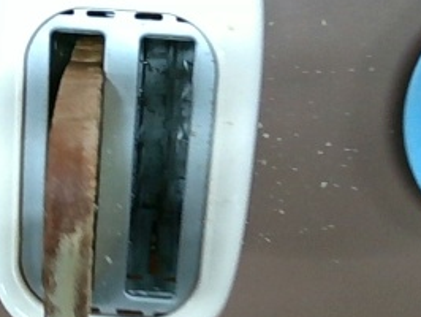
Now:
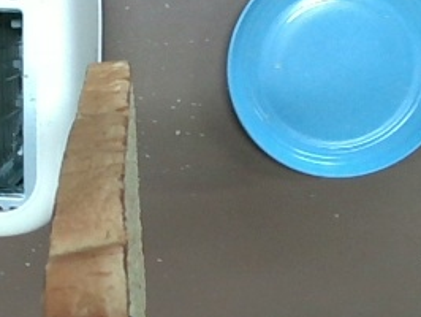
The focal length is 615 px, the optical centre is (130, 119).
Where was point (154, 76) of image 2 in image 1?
[299, 112]
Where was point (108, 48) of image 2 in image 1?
hidden
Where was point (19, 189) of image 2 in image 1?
[168, 287]
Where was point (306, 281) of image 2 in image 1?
out of view
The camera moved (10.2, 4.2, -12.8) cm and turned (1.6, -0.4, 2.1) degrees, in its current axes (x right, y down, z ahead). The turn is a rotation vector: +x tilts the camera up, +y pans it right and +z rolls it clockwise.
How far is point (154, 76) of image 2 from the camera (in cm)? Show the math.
In image 1: (299, 112)
Lens distortion: small
With the camera's turn undone = (299, 112) rotated by (-1.6, 0.4, -2.1) degrees = (304, 123)
Disparity in x = 304 − 154 = 150 px
Pixels from centre = 304 − 130 = 174 px
Depth = (focal length × move right − pixels from centre × move ahead) ÷ disparity = (615 × 10.2 − 174 × (-12.8)) ÷ 150 = (6273 − (-2227.2)) ÷ 150 = 8500.2 ÷ 150 = 56.7 cm
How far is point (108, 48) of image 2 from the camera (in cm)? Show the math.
In image 1: hidden, so can't triangulate
Depth ≈ 56.5 cm
